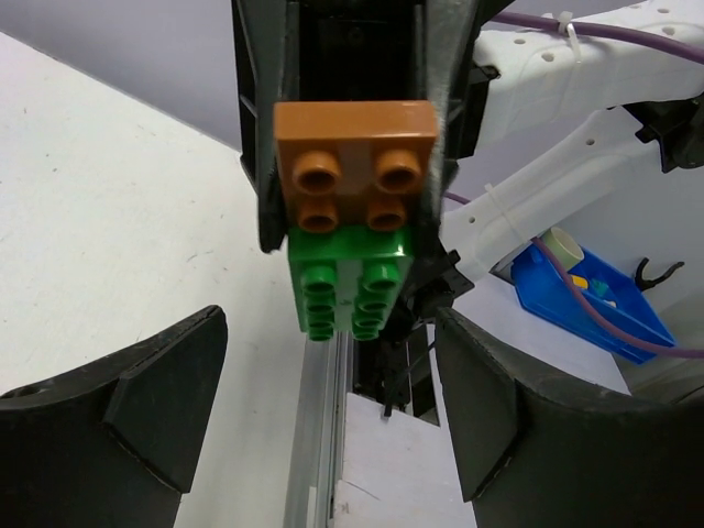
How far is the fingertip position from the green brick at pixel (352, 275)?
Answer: 0.038 meters.
